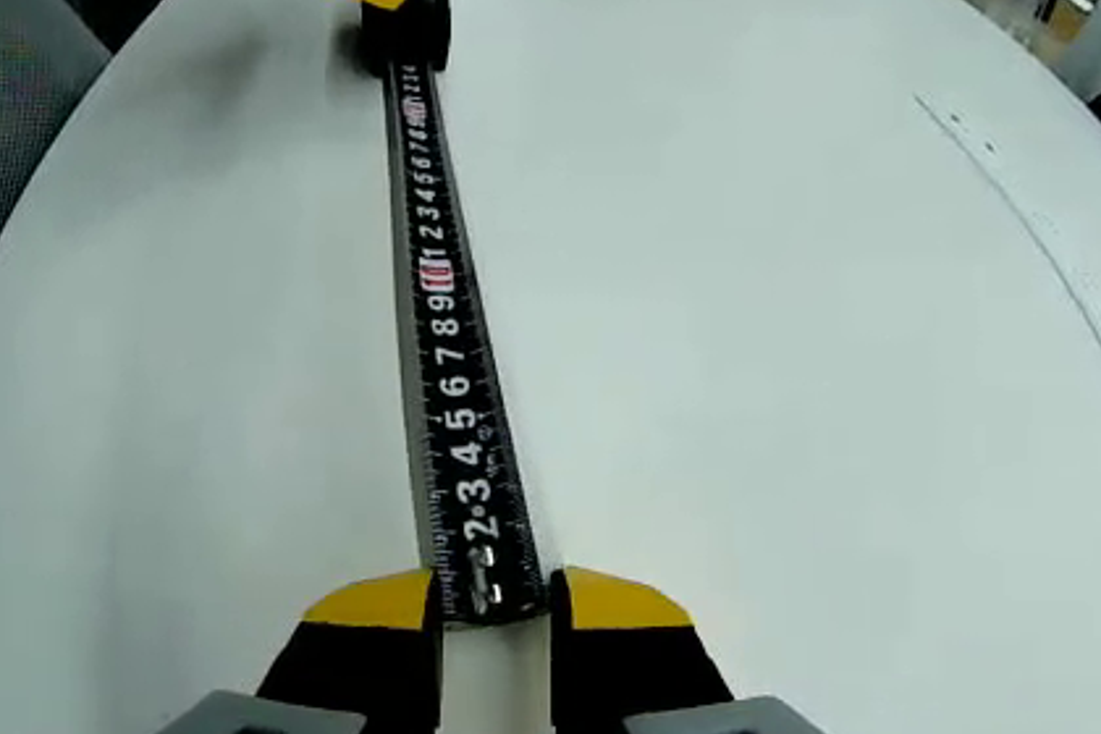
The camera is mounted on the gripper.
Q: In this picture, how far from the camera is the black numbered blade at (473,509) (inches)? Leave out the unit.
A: 5
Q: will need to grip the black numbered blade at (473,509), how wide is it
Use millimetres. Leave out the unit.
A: 25
